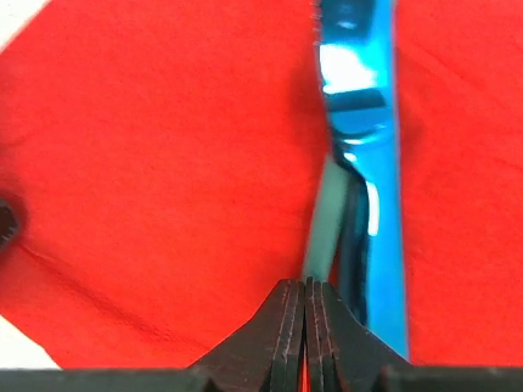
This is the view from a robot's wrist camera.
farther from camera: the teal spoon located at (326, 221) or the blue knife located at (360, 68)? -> teal spoon
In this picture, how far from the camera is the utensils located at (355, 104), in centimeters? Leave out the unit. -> 12.5
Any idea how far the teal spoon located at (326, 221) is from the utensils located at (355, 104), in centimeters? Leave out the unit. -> 3.8
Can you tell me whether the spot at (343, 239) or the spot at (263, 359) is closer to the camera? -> spot at (263, 359)
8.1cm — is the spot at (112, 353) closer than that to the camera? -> Nope
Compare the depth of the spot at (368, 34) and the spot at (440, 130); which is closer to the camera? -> spot at (368, 34)
